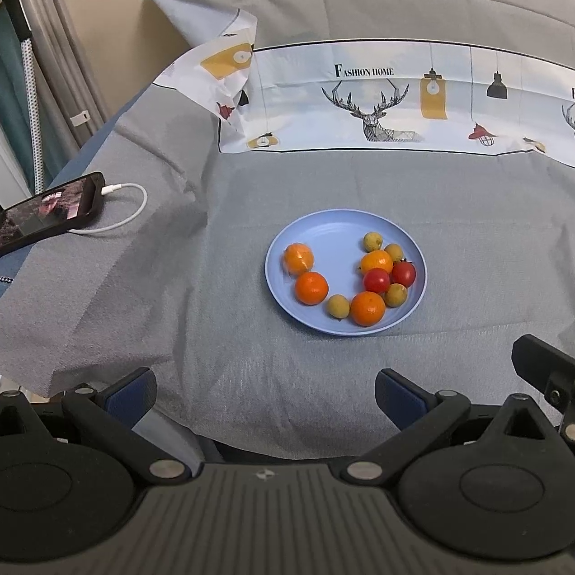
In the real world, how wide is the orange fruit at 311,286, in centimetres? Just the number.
4
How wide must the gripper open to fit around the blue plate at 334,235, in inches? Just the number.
8
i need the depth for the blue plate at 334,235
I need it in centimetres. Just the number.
44
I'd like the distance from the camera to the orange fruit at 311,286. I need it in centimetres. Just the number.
37
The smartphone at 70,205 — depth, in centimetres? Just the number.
30
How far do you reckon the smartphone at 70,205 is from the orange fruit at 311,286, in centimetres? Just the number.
28
